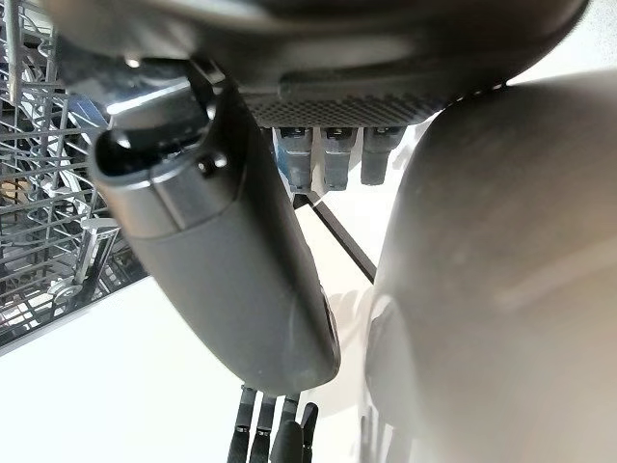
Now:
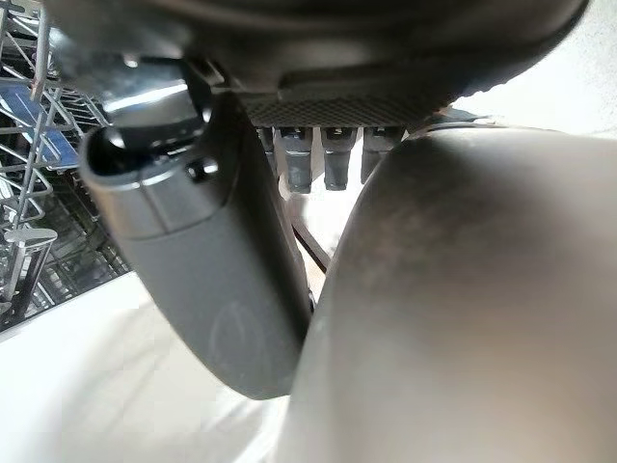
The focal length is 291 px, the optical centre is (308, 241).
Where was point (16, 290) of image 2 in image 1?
[86, 275]
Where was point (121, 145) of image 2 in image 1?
on the gripper
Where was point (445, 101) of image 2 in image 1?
on the gripper
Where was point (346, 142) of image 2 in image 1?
on the gripper
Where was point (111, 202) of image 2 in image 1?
on the gripper
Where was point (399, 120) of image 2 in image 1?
on the gripper
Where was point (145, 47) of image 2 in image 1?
on the gripper
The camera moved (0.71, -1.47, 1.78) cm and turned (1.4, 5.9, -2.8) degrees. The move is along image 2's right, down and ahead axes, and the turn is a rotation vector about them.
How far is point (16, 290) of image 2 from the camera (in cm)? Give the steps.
Same point in image 1: (86, 275)
Lens distortion: small
Without the rotation = (86, 275) rotated by (-1.4, -5.9, 2.8) degrees = (32, 273)
Disparity in y = 273 − 290 = -17 px
Pixels from centre = 273 − 241 = 32 px
Depth = (focal length × move down − pixels from centre × move ahead) / disparity = (291 × (-1.47) − 32 × 1.78) / (-17) = (-427.77 − 56.96) / (-17) = -484.73 / (-17) = 28.5 cm
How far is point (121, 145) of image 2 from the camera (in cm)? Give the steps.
Same point in image 1: it moves with the camera, so can't triangulate
Depth by eye ≈ 5.0 cm
